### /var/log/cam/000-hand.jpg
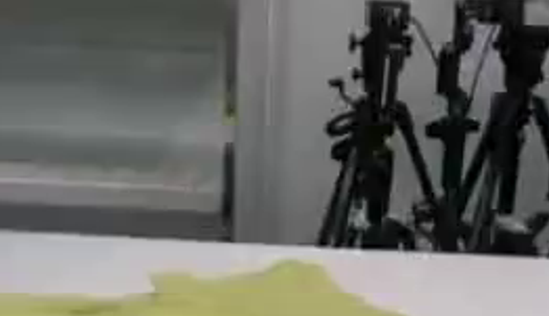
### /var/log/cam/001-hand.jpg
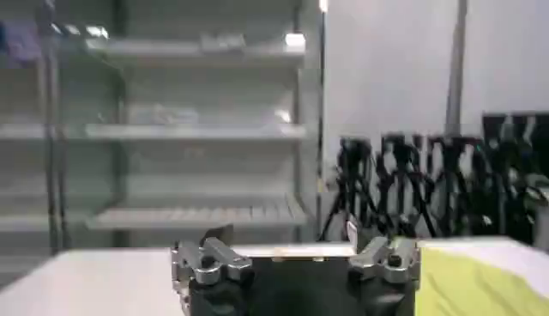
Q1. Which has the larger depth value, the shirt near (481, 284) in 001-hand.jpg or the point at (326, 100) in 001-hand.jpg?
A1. point at (326, 100) in 001-hand.jpg

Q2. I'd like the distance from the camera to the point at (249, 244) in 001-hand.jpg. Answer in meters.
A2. 1.48

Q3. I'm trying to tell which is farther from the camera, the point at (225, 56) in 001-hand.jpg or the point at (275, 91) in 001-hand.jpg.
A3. point at (275, 91) in 001-hand.jpg

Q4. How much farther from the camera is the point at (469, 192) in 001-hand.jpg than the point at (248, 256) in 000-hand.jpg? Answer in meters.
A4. 0.77

